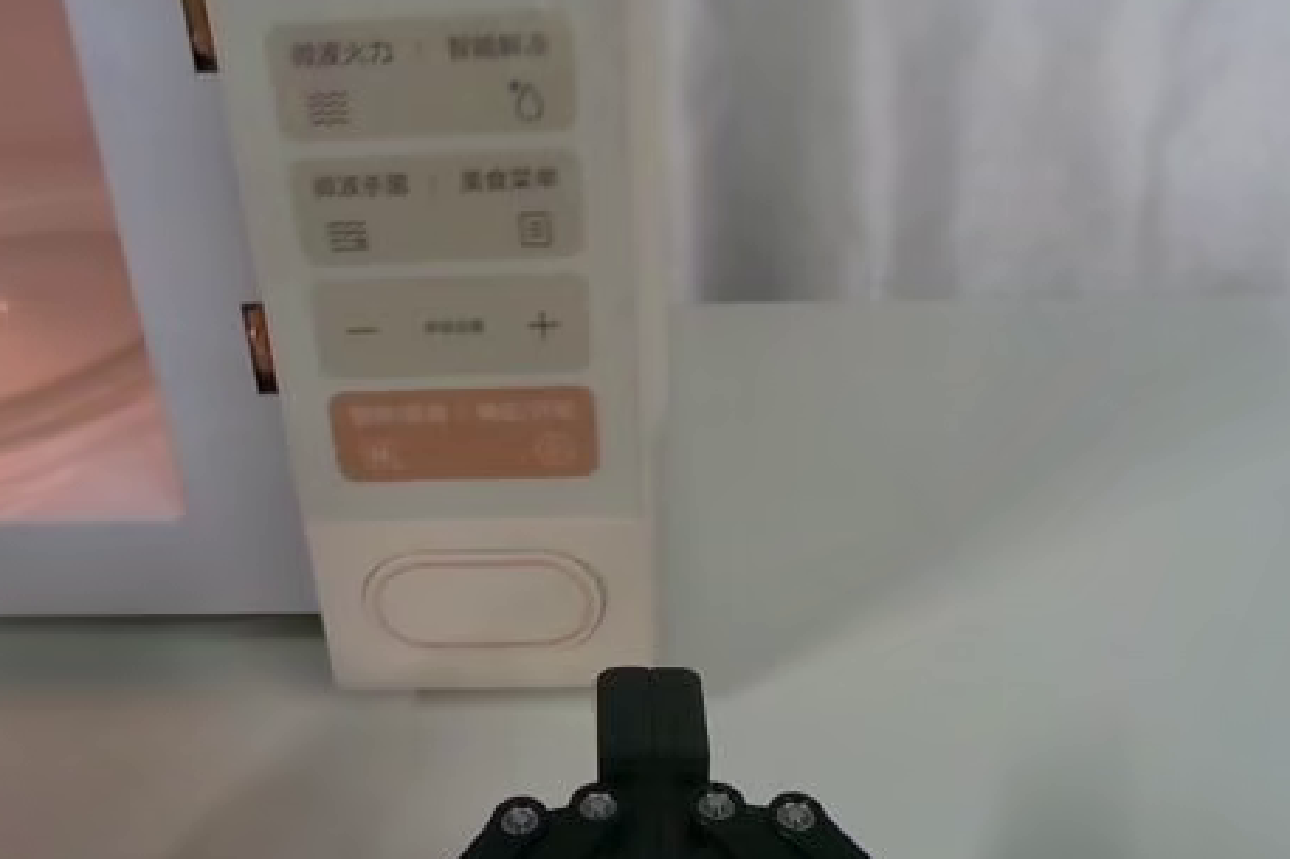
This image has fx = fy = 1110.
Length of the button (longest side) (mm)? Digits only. 58
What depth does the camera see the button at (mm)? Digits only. 265
